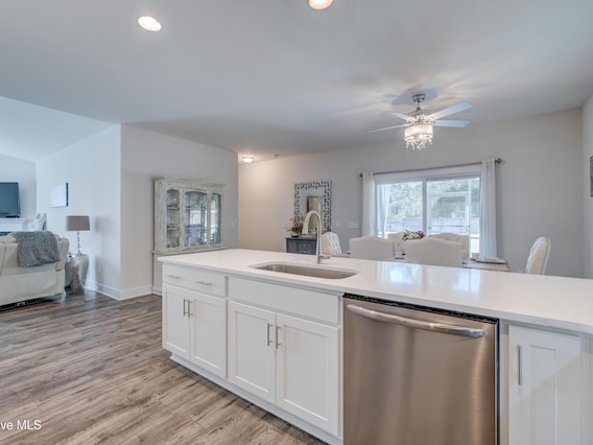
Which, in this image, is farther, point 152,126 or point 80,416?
point 152,126

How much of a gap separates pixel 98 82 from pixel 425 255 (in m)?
3.73

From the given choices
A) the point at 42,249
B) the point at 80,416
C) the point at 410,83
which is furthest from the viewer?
the point at 42,249

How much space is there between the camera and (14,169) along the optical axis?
7.23 meters

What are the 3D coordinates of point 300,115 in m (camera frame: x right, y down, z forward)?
(0.04, -1.46, 4.00)

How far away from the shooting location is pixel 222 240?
5.60 m

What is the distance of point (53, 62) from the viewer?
2.53 m

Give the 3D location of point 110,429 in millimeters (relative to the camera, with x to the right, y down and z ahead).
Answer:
(-1104, 1225, 1676)

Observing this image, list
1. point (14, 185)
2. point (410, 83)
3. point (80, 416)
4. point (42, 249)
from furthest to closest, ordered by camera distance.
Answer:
point (14, 185) > point (42, 249) > point (410, 83) > point (80, 416)

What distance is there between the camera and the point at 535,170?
432 cm

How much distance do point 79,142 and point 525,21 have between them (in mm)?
6468

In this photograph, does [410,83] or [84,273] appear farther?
[84,273]

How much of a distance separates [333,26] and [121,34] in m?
1.61

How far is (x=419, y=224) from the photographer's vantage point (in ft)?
17.1

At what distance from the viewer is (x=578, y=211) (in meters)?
4.07

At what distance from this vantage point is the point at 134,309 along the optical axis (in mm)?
3841

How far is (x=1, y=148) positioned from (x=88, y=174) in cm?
364

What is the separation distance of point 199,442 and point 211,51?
2.80m

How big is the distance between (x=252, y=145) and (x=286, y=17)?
3.70 meters

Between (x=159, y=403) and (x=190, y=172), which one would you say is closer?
(x=159, y=403)

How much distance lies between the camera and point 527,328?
1.11 meters

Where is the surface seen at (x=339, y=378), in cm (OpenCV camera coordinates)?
(22, 80, 152)

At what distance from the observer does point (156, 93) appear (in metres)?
3.24
